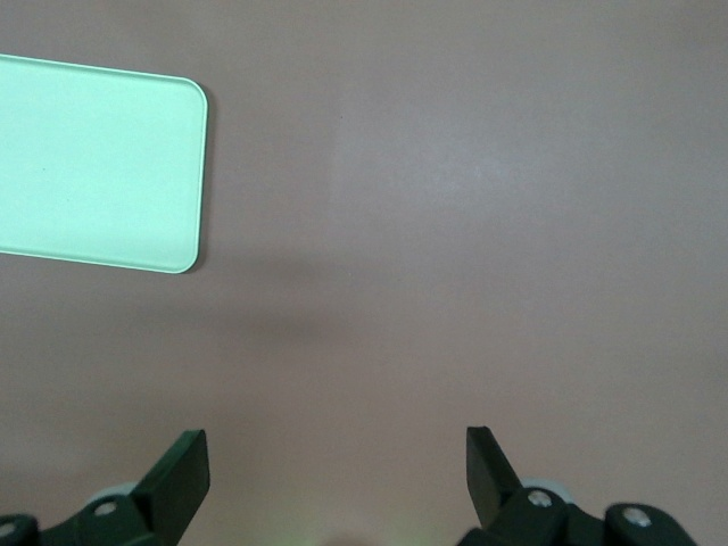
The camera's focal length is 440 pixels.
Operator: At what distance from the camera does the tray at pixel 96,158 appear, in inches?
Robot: It's about 23.8 in away.
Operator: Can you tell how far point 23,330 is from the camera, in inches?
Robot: Somewhere near 25.4 in.
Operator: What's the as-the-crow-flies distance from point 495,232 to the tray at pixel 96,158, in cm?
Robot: About 56.4 cm.
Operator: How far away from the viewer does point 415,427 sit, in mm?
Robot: Point 415,427 sits about 660 mm away.
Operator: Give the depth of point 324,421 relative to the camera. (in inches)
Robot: About 26.0 in.
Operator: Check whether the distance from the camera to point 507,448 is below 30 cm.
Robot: no
